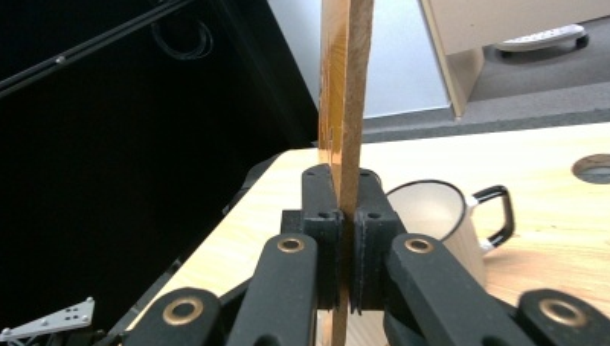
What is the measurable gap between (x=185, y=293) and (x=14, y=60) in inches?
52.84

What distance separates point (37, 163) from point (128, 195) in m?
0.31

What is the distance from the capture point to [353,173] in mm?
81

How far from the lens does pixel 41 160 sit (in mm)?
1079

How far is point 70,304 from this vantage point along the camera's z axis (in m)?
1.16

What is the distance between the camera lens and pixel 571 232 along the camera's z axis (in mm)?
308

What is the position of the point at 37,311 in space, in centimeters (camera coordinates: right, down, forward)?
(-87.4, 45.4, 108.3)

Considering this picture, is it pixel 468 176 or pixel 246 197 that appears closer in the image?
pixel 468 176

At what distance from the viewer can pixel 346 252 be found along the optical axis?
0.09m

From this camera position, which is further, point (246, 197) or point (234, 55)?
point (234, 55)

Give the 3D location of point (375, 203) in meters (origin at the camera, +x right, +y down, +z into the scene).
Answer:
(0.019, 0.008, 0.087)

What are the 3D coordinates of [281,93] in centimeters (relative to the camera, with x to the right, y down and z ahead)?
(-11.6, -39.3, 164.2)

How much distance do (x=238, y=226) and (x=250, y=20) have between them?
1.20m

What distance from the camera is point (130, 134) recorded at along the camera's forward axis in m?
1.29

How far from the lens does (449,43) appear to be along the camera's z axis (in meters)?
1.41

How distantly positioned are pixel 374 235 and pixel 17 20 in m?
1.39

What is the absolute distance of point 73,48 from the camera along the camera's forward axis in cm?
112.2

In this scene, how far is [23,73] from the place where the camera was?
40.26 inches

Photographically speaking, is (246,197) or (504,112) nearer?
(246,197)

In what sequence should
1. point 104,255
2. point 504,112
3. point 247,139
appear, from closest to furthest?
point 104,255 → point 504,112 → point 247,139

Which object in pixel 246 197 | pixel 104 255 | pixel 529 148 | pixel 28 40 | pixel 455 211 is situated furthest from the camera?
pixel 104 255

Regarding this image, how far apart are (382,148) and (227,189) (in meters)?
1.25

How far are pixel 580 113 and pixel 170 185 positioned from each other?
1643 millimetres
